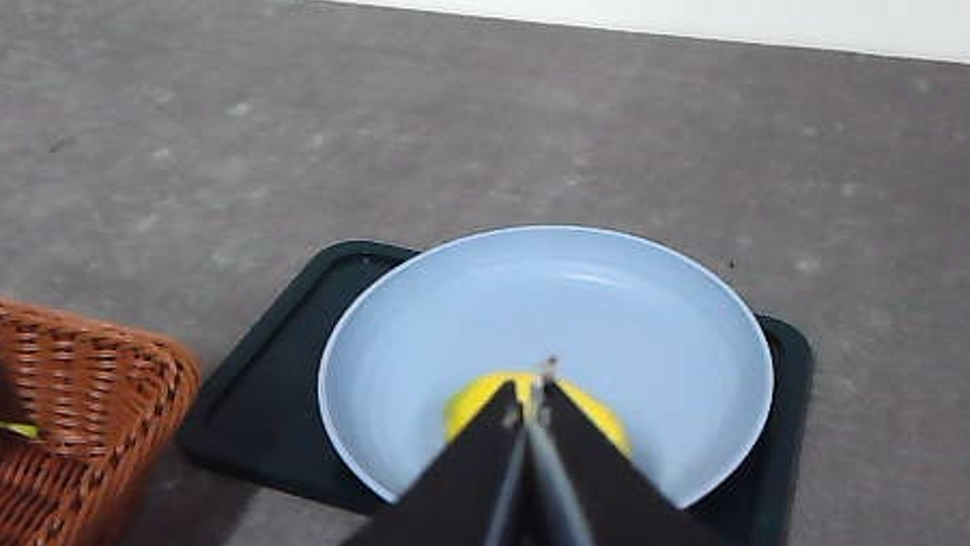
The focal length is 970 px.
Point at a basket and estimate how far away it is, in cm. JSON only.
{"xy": [11, 523], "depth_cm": 39.2}
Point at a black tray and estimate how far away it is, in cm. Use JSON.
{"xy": [250, 426], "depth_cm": 44.0}
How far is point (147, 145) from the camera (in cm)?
66.3
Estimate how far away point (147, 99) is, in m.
0.718
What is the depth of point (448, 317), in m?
0.479
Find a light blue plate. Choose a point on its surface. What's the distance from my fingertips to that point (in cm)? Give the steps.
Where the fingertips would meet: pixel (536, 451), depth ≈ 12.3 cm
Light blue plate: pixel (644, 327), depth ≈ 47.2 cm
Ahead = object depth − fingertip depth = 47.2 − 12.3 = 34.9 cm
Right of the fingertips ≈ 5.5 cm
Down from the fingertips ≈ 2.4 cm
Straight-line distance = √(ahead² + right² + down²) = √(34.9² + 5.5² + 2.4²) = 35.4 cm
